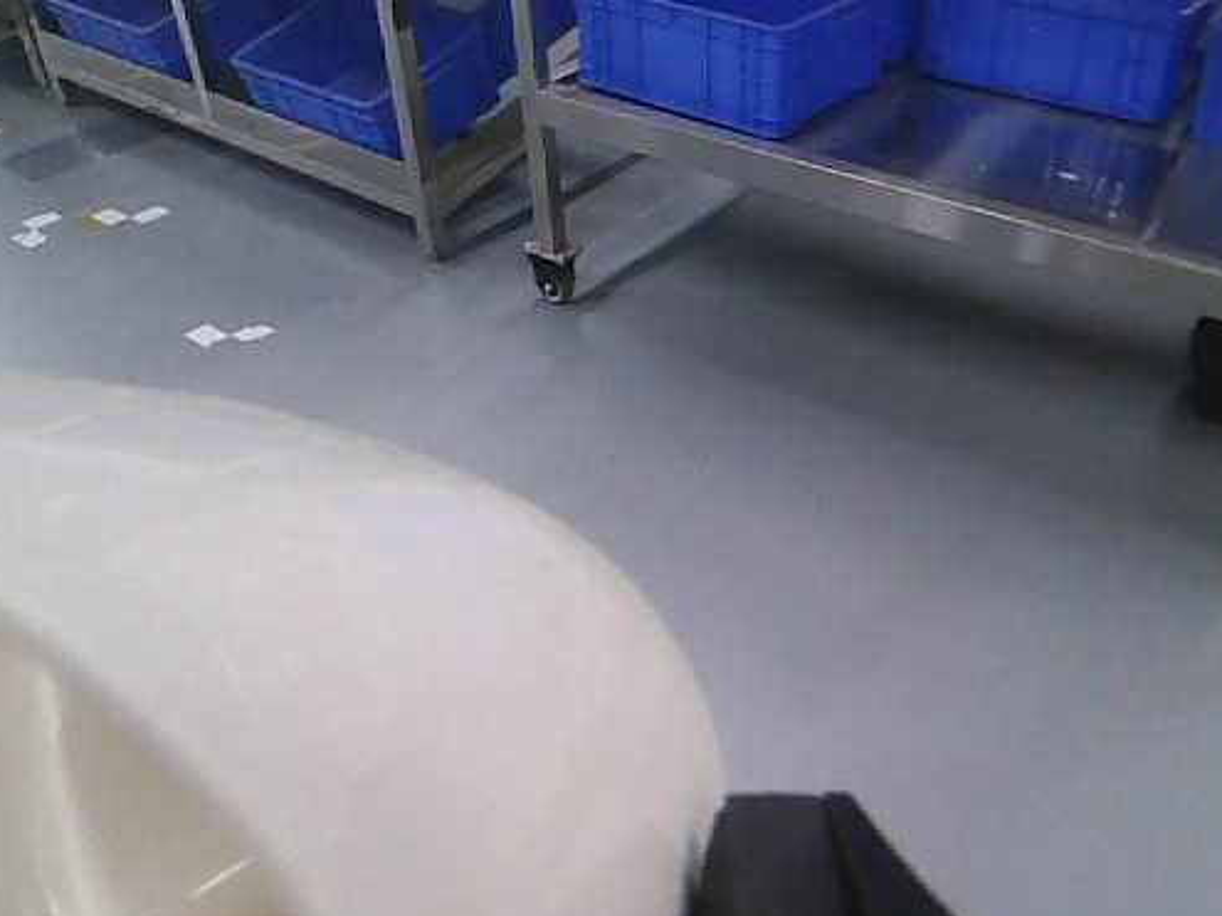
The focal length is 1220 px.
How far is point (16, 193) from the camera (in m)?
2.499
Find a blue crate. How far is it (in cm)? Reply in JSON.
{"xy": [1089, 55], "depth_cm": 172.4}
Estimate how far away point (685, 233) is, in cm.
227.0
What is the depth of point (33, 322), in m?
2.108
